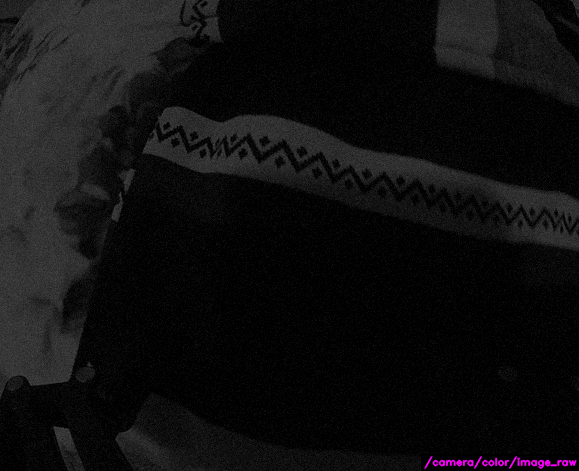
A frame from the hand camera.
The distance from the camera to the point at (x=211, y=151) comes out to 103 mm.
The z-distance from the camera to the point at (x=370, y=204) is 95 mm.
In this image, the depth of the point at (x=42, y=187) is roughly 130 mm.
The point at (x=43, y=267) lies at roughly 114 mm from the camera.
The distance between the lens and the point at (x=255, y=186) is 99 mm.
